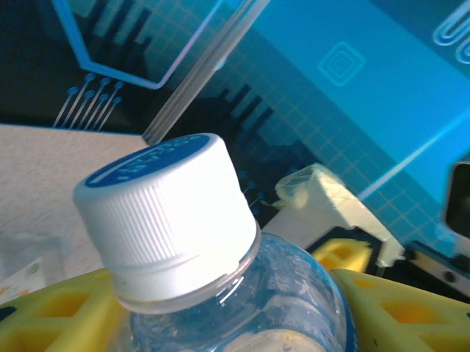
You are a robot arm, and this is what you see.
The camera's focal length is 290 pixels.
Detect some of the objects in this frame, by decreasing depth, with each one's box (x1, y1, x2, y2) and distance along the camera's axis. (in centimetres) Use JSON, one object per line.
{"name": "clear plastic bag", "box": [275, 164, 345, 209], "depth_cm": 46.0}
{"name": "clear plastic bag", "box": [0, 233, 68, 304], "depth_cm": 28.5}

